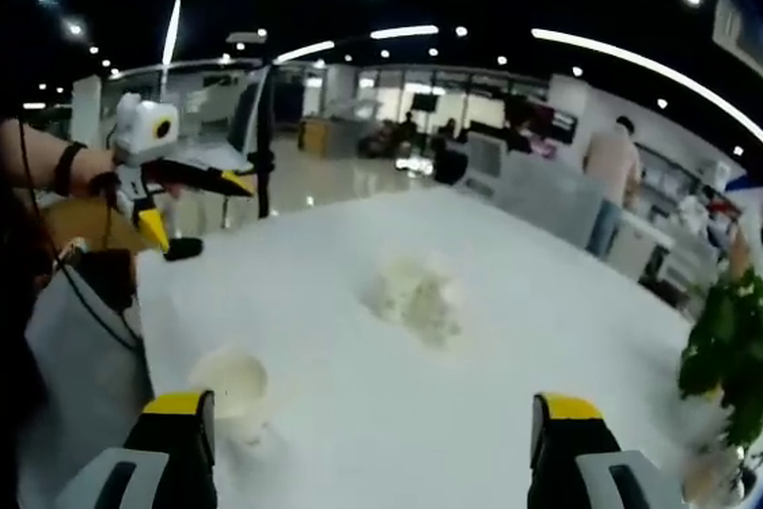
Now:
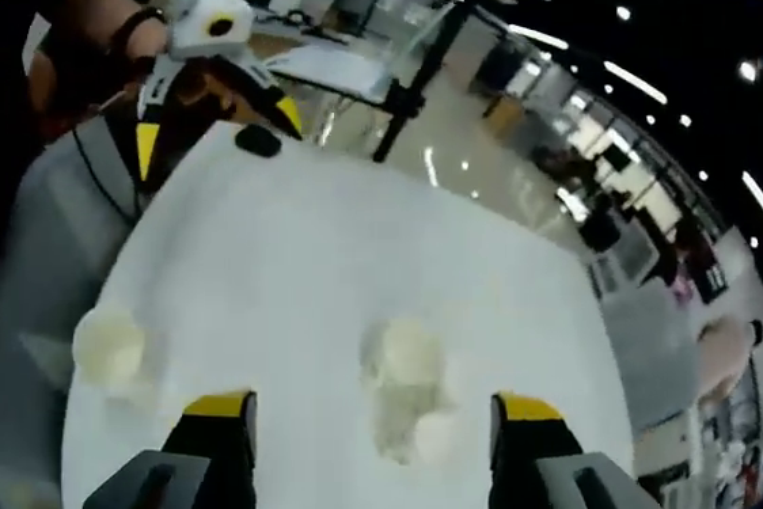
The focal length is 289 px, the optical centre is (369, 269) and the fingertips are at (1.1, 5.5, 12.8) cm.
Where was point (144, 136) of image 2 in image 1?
[151, 220]
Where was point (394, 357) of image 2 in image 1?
[396, 280]
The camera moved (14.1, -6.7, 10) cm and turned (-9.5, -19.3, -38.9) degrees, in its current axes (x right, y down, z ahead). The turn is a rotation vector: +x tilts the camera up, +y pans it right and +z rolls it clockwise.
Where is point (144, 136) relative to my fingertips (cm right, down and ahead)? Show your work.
In image 1: (151, 220)
Lens distortion: too large to triangulate
Estimated depth ~ 15.9 cm
Right of the camera ~ -17.9 cm
Down from the camera ~ -10.6 cm
Offset = (right, down, depth) - fingertips = (-17.9, -10.6, 15.9) - (1.1, 5.5, 12.8) = (-19.0, -16.1, 3.1) cm
Between the fingers? no
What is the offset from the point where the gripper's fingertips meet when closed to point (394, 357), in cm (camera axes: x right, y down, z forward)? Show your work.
In image 1: (396, 280)
Lens distortion: small
With the camera's turn undone = (396, 280) rotated by (9.5, 19.3, 38.9) degrees = (496, 284)
Disparity in x = 496 - 394 = 102 px
Pixels from centre = 496 - 369 = 127 px
Depth = (focal length * move right - pixels from centre * move ahead) / disparity = (289 * 14.1 - 127 * 10) / 102 = (4074.9 - 1270) / 102 = 2804.9 / 102 = 27.5 cm
Right of the camera ~ 2.5 cm
Down from the camera ~ 8.7 cm
Offset = (right, down, depth) - fingertips = (2.5, 8.7, 27.5) - (1.1, 5.5, 12.8) = (1.4, 3.2, 14.7) cm
Between the fingers? no
